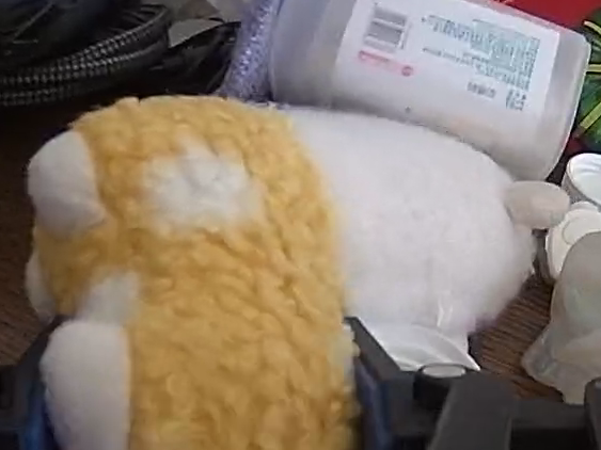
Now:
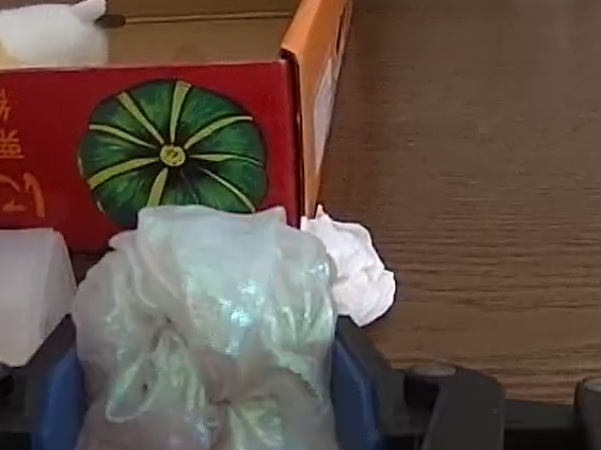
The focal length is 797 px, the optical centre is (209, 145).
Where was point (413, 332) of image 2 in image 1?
out of view
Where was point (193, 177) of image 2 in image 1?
out of view
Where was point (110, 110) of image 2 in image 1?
out of view
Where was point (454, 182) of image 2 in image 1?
out of view
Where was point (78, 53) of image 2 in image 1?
out of view
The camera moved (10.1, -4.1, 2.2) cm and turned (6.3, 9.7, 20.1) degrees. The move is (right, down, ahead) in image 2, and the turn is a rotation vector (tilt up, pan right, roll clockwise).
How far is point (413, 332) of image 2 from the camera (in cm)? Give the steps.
Same point in image 1: out of view, so can't triangulate
Depth by eye ≈ 21.9 cm
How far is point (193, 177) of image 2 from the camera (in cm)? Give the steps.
Same point in image 1: out of view, so can't triangulate
Depth by eye ≈ 24.0 cm
